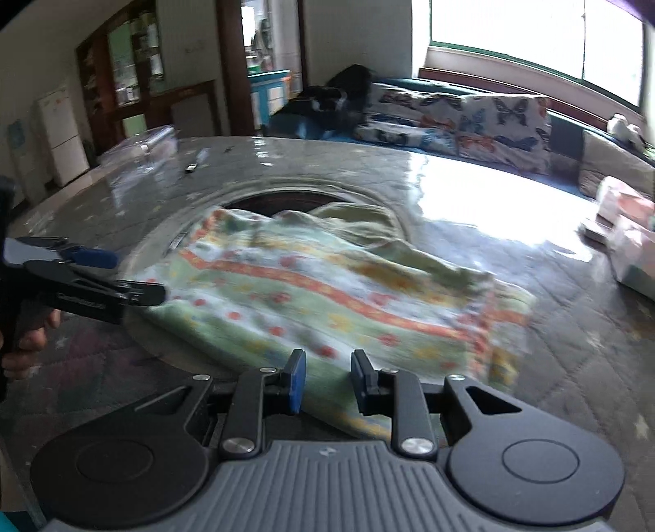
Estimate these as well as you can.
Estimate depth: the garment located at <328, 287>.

0.7 ft

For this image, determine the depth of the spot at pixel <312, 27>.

5.3 ft

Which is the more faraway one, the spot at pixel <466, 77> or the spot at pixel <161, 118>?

the spot at pixel <161, 118>

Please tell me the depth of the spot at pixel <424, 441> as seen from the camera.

0.2 ft

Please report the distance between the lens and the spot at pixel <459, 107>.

4.7 ft

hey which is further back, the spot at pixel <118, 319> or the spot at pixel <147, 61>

the spot at pixel <147, 61>

